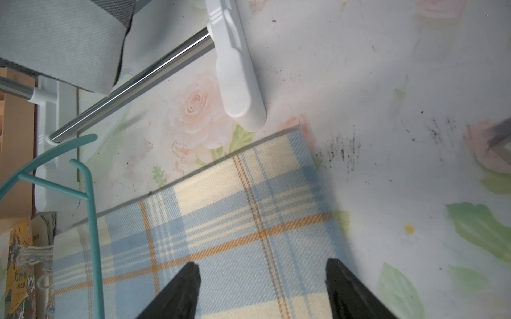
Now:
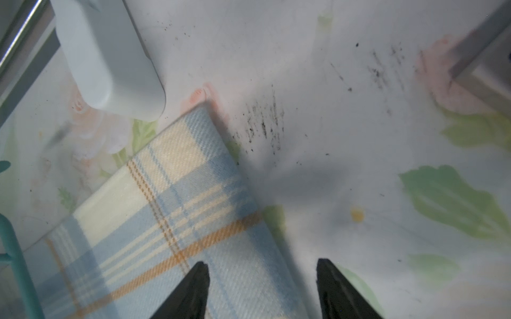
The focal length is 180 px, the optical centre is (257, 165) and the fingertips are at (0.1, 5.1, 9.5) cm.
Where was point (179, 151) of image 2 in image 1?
[279, 156]
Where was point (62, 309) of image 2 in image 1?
[138, 262]
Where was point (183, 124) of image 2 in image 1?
[285, 138]
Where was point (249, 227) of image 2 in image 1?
[326, 220]
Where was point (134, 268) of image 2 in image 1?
[219, 237]
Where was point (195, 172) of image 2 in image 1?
[289, 173]
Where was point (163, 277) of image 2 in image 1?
[243, 247]
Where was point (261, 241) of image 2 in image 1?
[334, 232]
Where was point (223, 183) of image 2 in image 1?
[311, 184]
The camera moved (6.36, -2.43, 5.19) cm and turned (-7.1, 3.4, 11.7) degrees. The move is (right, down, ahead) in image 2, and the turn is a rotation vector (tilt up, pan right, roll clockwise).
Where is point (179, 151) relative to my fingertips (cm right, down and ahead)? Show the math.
Match in image 1: (279, 156)
Lens distortion: small
Without the rotation = (279, 156) rotated by (7.1, -3.4, -11.7) degrees = (264, 130)
Parallax in x = 264 − 179 = 85 px
Pixels from centre = 264 − 257 = 7 px
Depth = (focal length × move right − pixels from centre × move ahead) / parallax = (180 × 6.36 − 7 × 5.19) / 85 = (1144.8 − 36.33) / 85 = 1108.47 / 85 = 13.0 cm
Right of the camera ≈ -5.7 cm
Down from the camera ≈ -0.9 cm
Offset = (right, down, depth) − fingertips = (-5.7, -0.9, 13.0) − (0.1, 5.1, 9.5) = (-5.8, -6.0, 3.5) cm
Would the fingertips close on that exact spot? no
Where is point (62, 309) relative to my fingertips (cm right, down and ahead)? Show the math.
Match in image 1: (138, 262)
Lens distortion: small
Without the rotation = (138, 262) rotated by (7.1, -3.4, -11.7) degrees = (150, 260)
Parallax in x = 150 − 62 = 88 px
Pixels from centre = 150 − 257 = -107 px
Depth = (focal length × move right − pixels from centre × move ahead) / parallax = (180 × 6.36 − (-107) × 5.19) / 88 = (1144.8 − (-555.33)) / 88 = 1700.13 / 88 = 19.3 cm
Right of the camera ≈ -21.2 cm
Down from the camera ≈ 14.4 cm
Offset = (right, down, depth) − fingertips = (-21.2, 14.4, 19.3) − (0.1, 5.1, 9.5) = (-21.3, 9.3, 9.8) cm
Would the fingertips close on that exact spot? no
